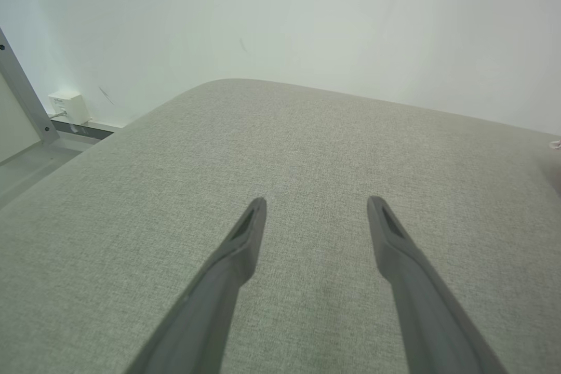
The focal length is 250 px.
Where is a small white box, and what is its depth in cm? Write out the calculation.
Position in the image: (65, 100)
Opposite edges: (62, 91), (76, 124)
Size in pixels = sqrt((76 - 62)^2 + (124 - 91)^2) = 36 px
Actual size: about 10.8 cm
Distance from the camera = focal length * actual size / size in pixels = 250 * 10.8 / 36 = 75.0 cm
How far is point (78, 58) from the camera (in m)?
0.677
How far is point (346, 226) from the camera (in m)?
0.205
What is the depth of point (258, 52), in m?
0.595
